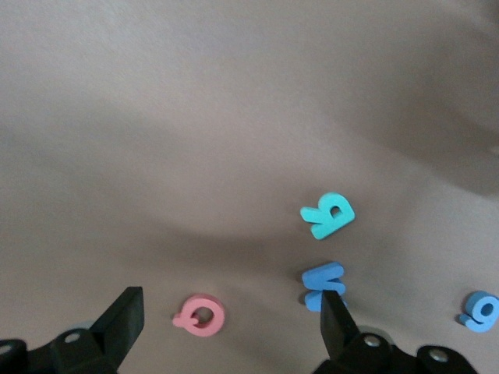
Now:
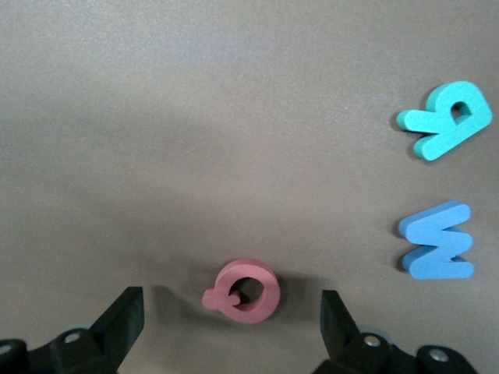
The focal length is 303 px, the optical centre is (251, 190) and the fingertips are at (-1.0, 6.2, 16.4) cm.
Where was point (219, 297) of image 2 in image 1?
[184, 318]
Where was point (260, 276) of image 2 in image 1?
[211, 306]
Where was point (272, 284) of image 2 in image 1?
[219, 311]
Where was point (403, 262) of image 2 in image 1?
[303, 300]
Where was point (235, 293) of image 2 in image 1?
[195, 316]
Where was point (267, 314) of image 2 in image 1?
[216, 330]
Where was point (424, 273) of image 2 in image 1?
[316, 307]
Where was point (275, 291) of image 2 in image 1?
[221, 315]
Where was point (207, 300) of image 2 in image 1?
[175, 320]
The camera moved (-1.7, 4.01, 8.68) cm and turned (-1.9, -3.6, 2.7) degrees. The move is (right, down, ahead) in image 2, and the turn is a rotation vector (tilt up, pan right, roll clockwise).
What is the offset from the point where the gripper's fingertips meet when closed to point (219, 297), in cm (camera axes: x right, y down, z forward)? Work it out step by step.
Same point in image 1: (184, 318)
Lens distortion: small, but the shift is too small to rely on once the turn is undone
Depth by eye ≈ 14.9 cm
Right of the camera = (x − centre x) × depth ÷ focal length = (219 − 251) × 14.9 ÷ 303 = -1.6 cm
Down from the camera = (y − centre y) × depth ÷ focal length = (297 − 190) × 14.9 ÷ 303 = 5.3 cm
From the fingertips = (right, down, depth) − fingertips = (-1.6, 5.3, 14.9) − (-1.0, 6.2, 16.4) = (-0.6, -0.9, -1.5) cm
Between the fingers? maybe
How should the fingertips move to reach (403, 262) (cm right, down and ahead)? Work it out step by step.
Same point in image 1: (303, 300)
Lens distortion: small
Without the rotation = (303, 300) rotated by (1.9, 3.6, -2.7) degrees = (327, 287)
Parallax in x = 327 − 403 = -76 px
Pixels from centre = 327 − 251 = 76 px
Depth = (focal length × move right − pixels from centre × move ahead) ÷ parallax = (303 × (-1.7) − 76 × 8.68) ÷ (-76) = (-515.1 − 659.68) ÷ (-76) = -1174.78 ÷ (-76) = 15.5 cm
Right of the camera = (x − centre x) × depth ÷ focal length = (403 − 251) × 15.5 ÷ 303 = 7.8 cm
Down from the camera = (y − centre y) × depth ÷ focal length = (262 − 190) × 15.5 ÷ 303 = 3.7 cm
From the fingertips = (right, down, depth) − fingertips = (7.8, 3.7, 15.5) − (-1.0, 6.2, 16.4) = (8.8, -2.5, -0.9) cm
Between the fingers? no
